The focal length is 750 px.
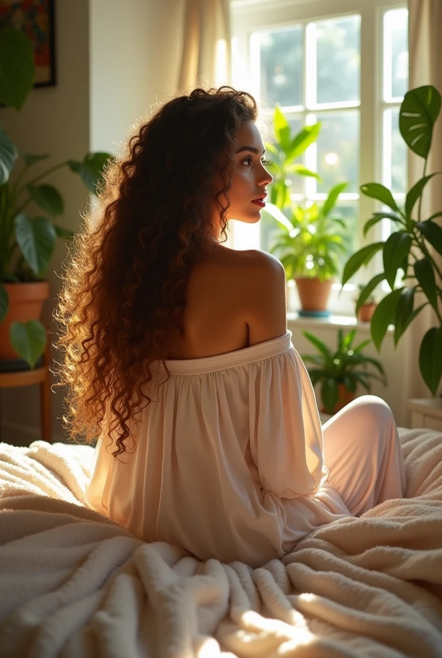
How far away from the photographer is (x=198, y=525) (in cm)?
158

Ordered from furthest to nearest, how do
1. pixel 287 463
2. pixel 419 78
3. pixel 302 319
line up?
pixel 302 319 > pixel 419 78 > pixel 287 463

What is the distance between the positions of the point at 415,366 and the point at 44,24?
2338 mm

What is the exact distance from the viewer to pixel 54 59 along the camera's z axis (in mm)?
3541

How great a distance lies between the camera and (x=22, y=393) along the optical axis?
3891mm

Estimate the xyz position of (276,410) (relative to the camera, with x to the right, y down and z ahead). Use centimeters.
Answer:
(12, 17, 156)

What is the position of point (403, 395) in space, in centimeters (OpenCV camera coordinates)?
(79, 29, 325)

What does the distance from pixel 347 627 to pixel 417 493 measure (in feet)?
2.32

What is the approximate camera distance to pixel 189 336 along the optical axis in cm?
155

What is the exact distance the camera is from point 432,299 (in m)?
2.55

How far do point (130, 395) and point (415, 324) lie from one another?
1.85 m

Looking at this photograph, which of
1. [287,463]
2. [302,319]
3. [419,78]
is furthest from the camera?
[302,319]

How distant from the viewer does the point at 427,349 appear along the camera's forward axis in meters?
2.56

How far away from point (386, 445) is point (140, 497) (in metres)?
0.60

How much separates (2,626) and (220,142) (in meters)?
1.02

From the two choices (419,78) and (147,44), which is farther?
(147,44)

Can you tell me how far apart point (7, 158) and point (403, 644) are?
233 cm

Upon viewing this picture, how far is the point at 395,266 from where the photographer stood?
2.53 meters

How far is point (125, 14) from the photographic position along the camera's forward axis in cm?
357

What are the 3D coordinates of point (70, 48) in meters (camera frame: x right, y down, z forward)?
(-0.70, -1.31, 3.48)

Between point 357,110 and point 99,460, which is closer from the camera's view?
point 99,460

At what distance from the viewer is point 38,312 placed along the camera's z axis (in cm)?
335

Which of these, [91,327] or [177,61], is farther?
[177,61]
